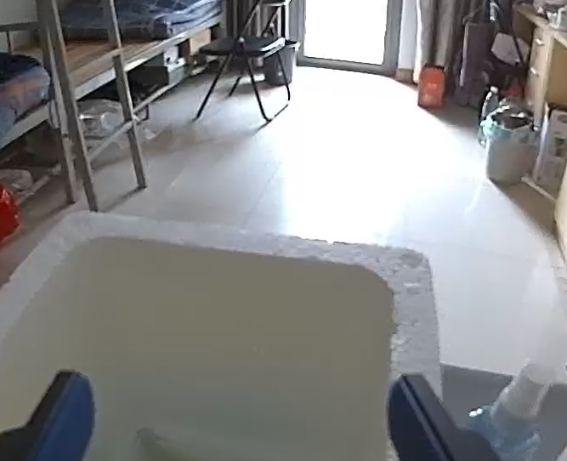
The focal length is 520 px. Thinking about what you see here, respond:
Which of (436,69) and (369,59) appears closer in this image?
(436,69)

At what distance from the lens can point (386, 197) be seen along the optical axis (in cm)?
214.8

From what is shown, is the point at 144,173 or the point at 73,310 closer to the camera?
the point at 73,310

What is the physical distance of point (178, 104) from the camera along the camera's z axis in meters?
2.967

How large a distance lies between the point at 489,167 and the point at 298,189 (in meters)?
0.932

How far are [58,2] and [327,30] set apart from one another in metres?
1.874

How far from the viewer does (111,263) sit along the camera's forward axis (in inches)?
8.91

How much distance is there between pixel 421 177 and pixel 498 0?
1.619 m

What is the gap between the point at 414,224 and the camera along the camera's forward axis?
1.979 meters

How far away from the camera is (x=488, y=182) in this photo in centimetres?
229.6

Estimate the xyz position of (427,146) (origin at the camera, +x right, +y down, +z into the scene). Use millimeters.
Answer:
(744, -431, 2601)

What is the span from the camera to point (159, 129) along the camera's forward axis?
8.737ft

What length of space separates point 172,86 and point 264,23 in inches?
26.71

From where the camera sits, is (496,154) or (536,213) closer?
(536,213)

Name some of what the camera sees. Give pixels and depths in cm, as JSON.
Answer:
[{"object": "white styrofoam box", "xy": [408, 311], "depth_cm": 19.2}, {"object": "small spray bottle", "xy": [513, 415], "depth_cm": 22.1}]

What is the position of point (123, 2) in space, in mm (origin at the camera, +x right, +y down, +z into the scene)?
(-959, -1412, 2892)

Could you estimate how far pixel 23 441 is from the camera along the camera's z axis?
80 mm

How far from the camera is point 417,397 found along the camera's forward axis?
10.1 cm
